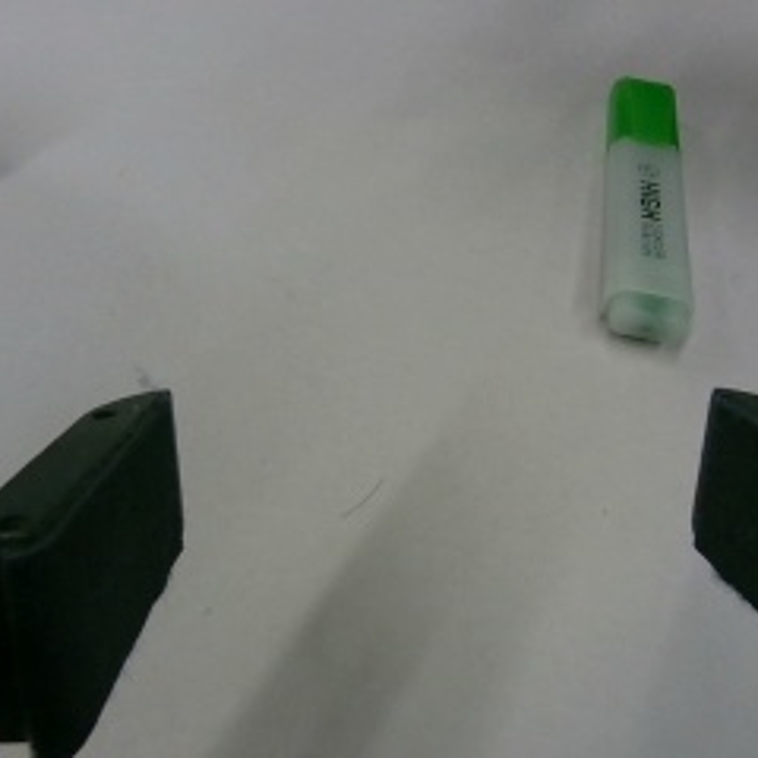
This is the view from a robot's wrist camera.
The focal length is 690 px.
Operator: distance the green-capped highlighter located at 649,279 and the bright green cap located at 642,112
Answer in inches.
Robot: 3.4
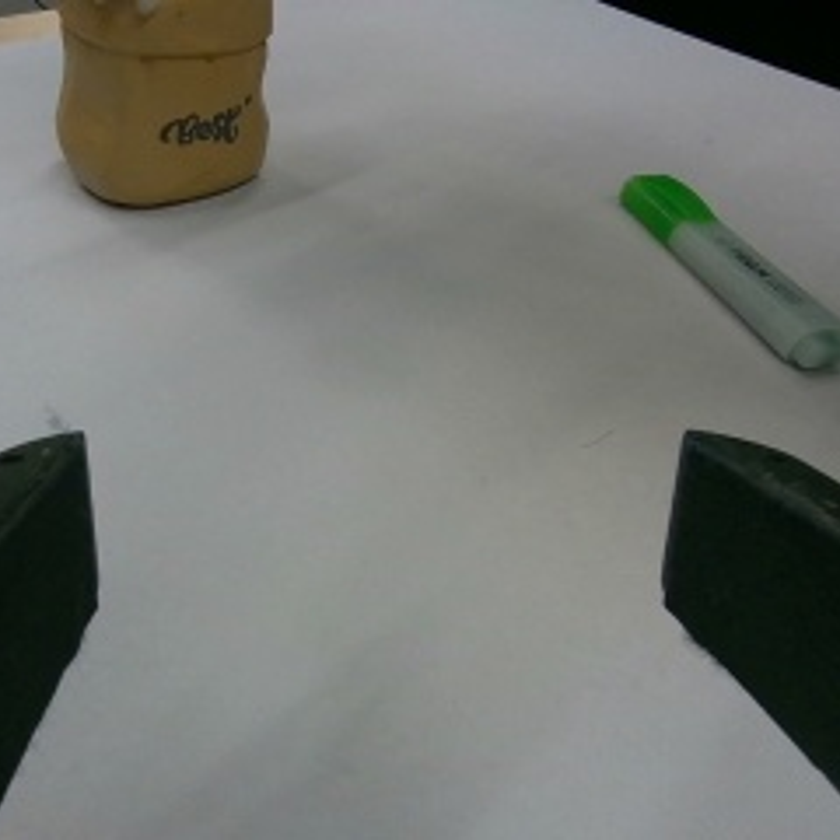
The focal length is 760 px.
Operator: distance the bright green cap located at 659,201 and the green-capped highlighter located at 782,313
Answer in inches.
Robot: 3.1
